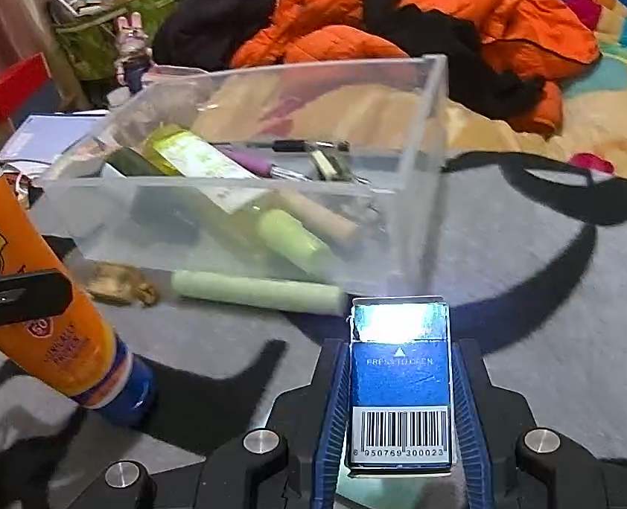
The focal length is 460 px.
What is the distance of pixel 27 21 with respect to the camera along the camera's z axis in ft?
4.943

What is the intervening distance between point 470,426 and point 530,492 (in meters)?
0.021

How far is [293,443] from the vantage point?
0.082m

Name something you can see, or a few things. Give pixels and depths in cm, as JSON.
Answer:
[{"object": "small blue box", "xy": [400, 395], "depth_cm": 11.2}]

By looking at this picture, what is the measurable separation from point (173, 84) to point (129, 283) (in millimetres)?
189

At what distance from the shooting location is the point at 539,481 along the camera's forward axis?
0.215ft

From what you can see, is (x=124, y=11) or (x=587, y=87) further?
(x=124, y=11)

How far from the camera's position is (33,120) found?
95.7cm

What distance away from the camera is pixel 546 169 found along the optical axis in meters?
0.276

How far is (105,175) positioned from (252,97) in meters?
0.131

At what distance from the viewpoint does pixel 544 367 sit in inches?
7.44

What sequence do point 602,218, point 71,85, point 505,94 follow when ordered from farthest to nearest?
point 71,85 → point 505,94 → point 602,218

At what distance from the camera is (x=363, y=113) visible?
331 millimetres

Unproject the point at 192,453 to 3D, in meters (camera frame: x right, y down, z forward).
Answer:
(-0.060, 0.092, 0.198)

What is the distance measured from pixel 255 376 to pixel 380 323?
118 mm

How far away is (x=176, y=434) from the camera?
0.207m

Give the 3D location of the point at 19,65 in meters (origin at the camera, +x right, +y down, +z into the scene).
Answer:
(-0.874, -0.520, 1.047)

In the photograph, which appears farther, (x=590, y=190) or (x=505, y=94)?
(x=505, y=94)
